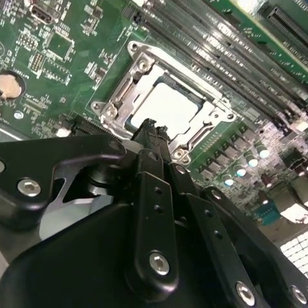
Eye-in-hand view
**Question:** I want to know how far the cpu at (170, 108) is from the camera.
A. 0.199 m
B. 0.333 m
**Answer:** A

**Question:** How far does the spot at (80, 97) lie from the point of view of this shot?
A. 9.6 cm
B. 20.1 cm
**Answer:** B

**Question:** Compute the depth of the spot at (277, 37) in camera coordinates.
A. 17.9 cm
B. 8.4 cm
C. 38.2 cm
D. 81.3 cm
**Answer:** A

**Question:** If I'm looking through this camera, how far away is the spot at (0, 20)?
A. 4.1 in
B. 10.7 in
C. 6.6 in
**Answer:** C

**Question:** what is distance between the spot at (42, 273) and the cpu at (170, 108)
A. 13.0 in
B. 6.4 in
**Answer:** B

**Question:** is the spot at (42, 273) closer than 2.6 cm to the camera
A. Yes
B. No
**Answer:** B

